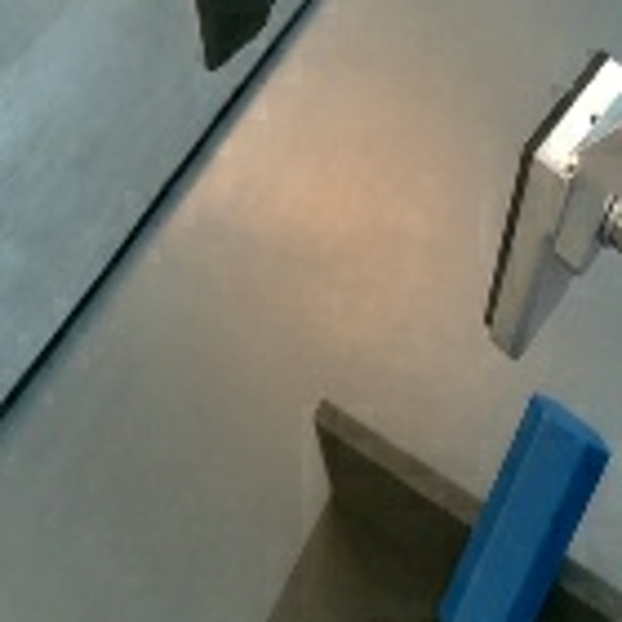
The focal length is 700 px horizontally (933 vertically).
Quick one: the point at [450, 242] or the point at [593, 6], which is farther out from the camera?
the point at [593, 6]

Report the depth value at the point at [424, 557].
9.5 inches

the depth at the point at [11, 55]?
13.0 inches

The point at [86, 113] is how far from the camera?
13.5 inches

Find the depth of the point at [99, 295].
13.3 inches

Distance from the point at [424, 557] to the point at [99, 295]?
7.3 inches

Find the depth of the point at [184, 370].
12.2 inches

